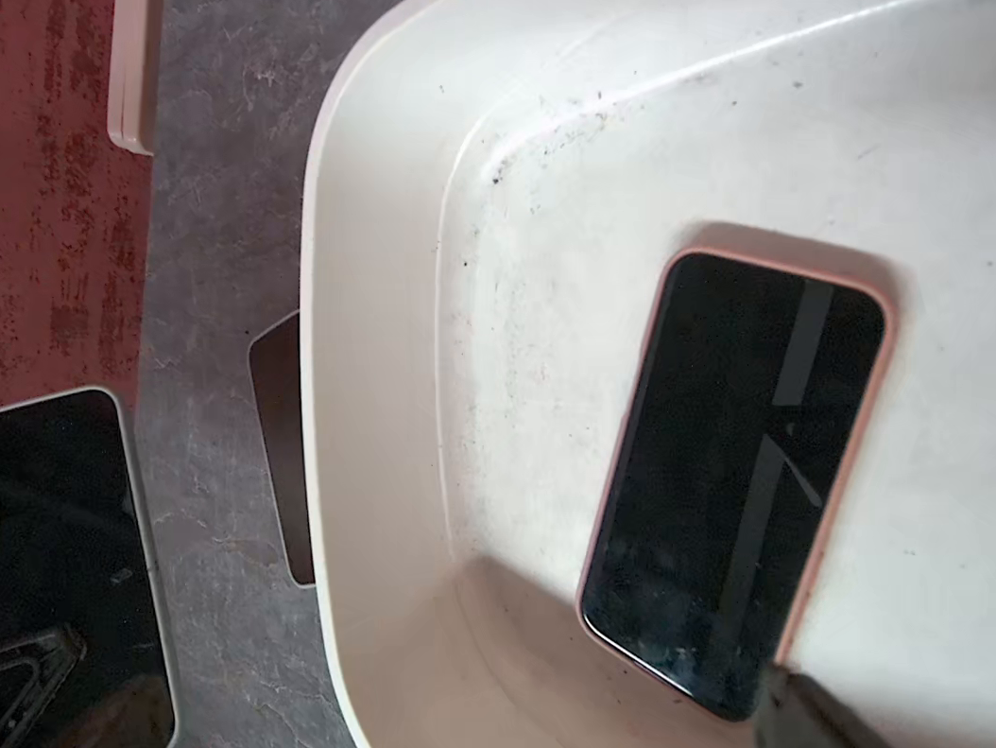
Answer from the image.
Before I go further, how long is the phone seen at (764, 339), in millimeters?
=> Around 153 mm
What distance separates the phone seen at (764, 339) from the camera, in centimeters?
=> Around 22.3 cm
